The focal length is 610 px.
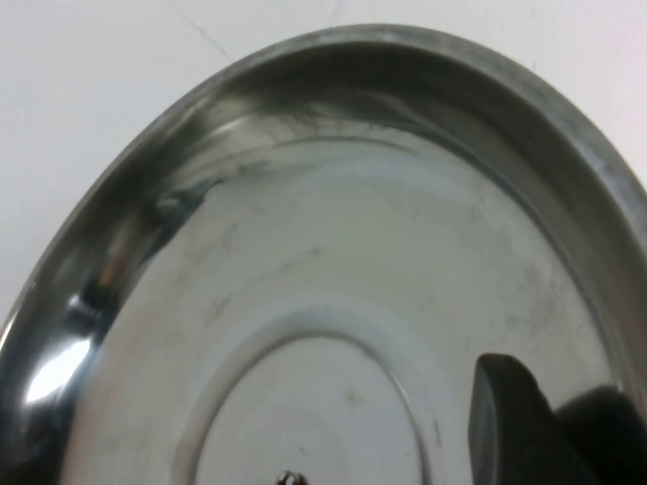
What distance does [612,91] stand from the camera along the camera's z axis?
359 mm

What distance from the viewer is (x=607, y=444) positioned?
10.6cm

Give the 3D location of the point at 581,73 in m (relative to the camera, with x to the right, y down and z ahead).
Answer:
(0.151, -0.102, 0.355)

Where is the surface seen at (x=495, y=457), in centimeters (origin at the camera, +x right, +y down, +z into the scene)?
(2.3, 2.7, 7.9)

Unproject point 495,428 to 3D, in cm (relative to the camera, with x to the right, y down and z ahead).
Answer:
(2.5, 2.5, 8.6)

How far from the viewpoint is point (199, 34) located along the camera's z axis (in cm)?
30.7

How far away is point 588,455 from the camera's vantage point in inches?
4.40

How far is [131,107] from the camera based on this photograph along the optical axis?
0.327 meters

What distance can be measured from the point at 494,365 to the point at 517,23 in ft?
0.926

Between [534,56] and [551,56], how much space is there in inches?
0.42

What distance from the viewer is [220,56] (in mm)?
310

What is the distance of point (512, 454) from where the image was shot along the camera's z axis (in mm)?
78

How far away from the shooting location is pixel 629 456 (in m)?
0.100

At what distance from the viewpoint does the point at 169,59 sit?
1.031ft
